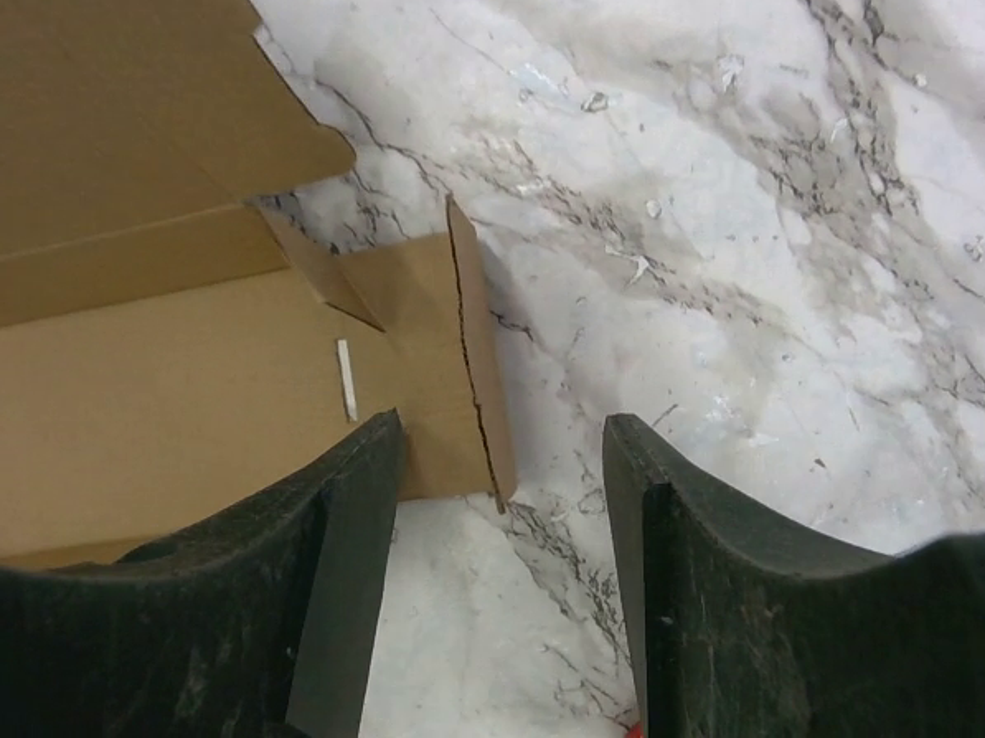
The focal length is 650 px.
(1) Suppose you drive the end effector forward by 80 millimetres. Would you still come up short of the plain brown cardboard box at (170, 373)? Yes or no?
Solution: no
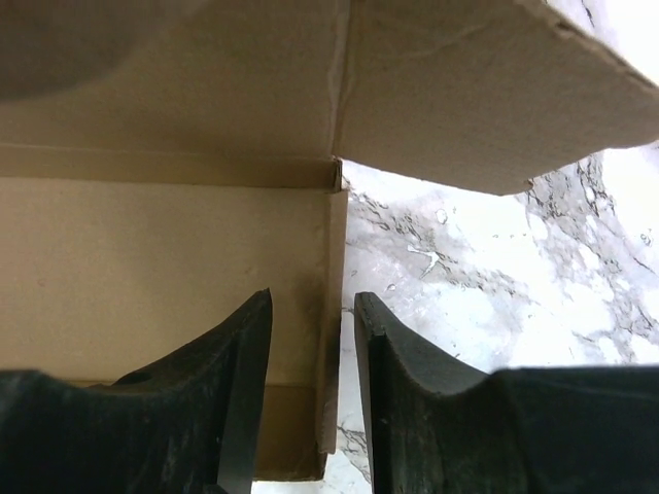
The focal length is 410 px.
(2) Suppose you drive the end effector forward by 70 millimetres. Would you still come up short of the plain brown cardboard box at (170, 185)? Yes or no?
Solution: no
